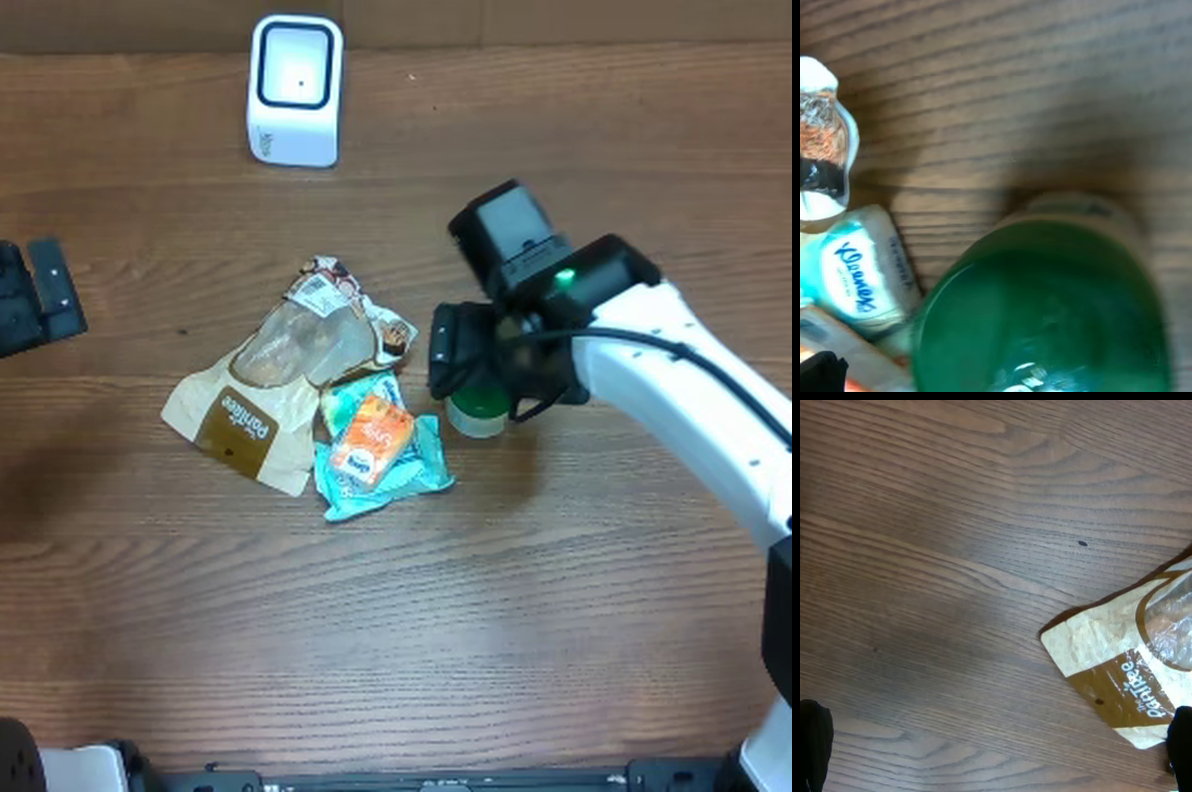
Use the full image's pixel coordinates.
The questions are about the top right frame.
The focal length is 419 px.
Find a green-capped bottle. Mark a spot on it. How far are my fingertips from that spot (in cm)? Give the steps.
Where the fingertips would meet: at (1038, 376), depth ≈ 9.5 cm
Green-capped bottle: at (1042, 334), depth ≈ 9.6 cm
Forward = object depth − fingertip depth = 9.6 − 9.5 = 0.1 cm
Right of the fingertips ≈ 0.1 cm
Down from the fingertips ≈ -0.9 cm
Straight-line distance = √(forward² + right² + down²) = √(0.1² + 0.1² + (-0.9)²) = 0.9 cm
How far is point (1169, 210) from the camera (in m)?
0.17
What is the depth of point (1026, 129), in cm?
17.1
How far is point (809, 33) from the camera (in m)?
0.18
